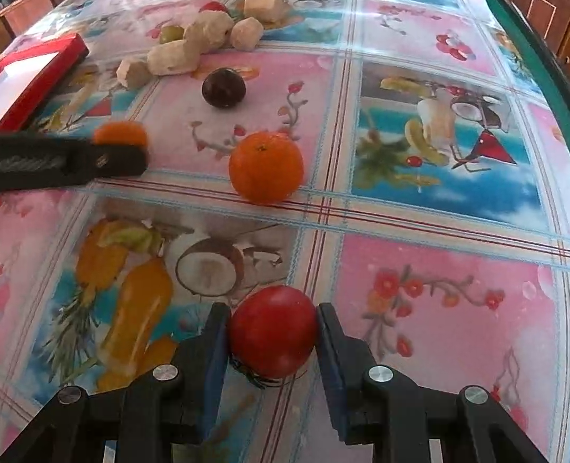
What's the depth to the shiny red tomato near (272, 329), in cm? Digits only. 10.4
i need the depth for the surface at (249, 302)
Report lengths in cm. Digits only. 11.1
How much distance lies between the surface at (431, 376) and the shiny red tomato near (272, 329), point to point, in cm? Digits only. 7.3
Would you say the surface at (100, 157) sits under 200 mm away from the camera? Yes
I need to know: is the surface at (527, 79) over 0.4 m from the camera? No
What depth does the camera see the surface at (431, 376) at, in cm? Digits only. 11.6
